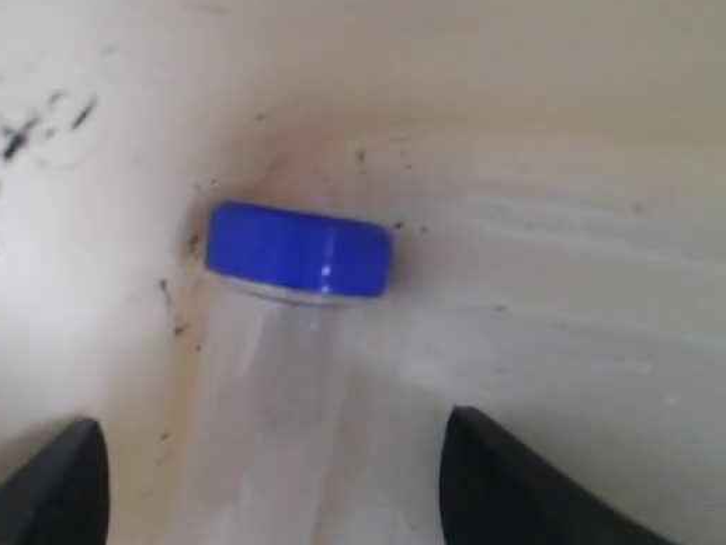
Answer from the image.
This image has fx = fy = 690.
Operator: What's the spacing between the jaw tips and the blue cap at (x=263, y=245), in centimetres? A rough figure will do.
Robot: 4
